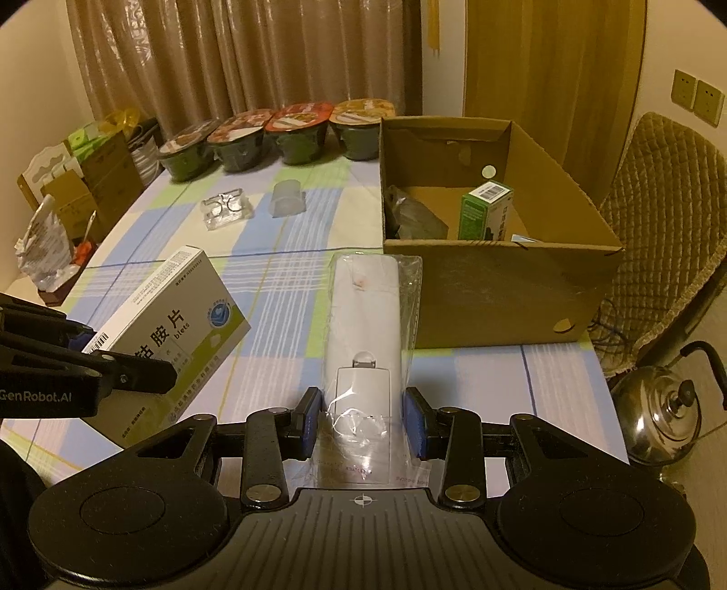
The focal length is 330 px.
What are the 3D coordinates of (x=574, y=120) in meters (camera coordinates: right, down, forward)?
(0.554, -0.510, 0.651)

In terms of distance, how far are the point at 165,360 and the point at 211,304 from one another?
44mm

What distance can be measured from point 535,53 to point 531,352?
28.41 inches

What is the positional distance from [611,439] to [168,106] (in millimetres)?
2036

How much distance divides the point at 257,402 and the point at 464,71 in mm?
801

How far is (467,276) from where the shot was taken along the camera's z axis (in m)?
0.261

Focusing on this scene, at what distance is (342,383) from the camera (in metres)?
0.146

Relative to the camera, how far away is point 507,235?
45.0 cm

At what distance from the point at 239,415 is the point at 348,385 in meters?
0.202

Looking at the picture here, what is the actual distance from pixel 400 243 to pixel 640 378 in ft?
1.812

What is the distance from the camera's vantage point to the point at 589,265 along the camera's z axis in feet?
0.785

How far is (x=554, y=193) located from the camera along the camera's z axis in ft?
1.138

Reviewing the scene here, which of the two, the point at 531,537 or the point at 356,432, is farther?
the point at 356,432

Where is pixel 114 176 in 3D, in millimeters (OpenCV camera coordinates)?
(-1046, -591, 1070)

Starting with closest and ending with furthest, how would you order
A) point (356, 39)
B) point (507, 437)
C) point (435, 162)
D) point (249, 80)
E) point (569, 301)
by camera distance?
point (507, 437)
point (569, 301)
point (435, 162)
point (356, 39)
point (249, 80)

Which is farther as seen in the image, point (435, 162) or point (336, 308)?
point (435, 162)

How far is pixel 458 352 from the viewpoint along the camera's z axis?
33.1 cm

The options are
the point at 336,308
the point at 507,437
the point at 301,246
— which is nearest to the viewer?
the point at 507,437

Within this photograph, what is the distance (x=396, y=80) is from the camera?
50.86 inches

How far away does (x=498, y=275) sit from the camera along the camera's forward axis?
0.846 ft

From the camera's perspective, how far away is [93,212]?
0.978m

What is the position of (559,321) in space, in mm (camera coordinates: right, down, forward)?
(195, 5, 298)

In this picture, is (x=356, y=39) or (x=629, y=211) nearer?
(x=629, y=211)
